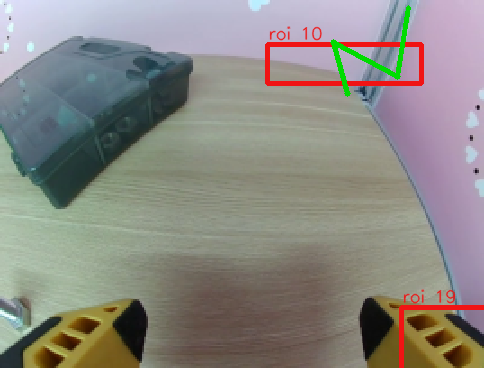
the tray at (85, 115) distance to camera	7 in
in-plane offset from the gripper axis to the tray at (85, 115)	left 5 in and up 3 in
